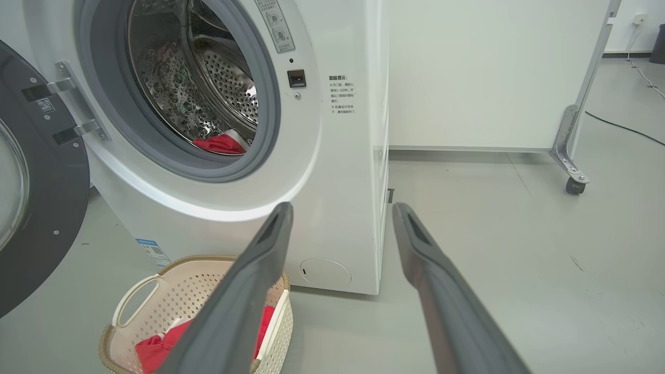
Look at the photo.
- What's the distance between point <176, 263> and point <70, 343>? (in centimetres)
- Roughly 33.6 centimetres.
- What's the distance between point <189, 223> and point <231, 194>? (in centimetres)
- Roughly 12.5 centimetres.
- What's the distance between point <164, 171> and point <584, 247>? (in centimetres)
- Roughly 93.4 centimetres.
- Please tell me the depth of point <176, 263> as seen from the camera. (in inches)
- Depth: 19.5 inches.
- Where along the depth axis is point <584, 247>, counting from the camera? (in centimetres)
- Somewhere near 59.3 centimetres.
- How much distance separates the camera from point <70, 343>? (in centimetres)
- I'd say 52.9 centimetres.
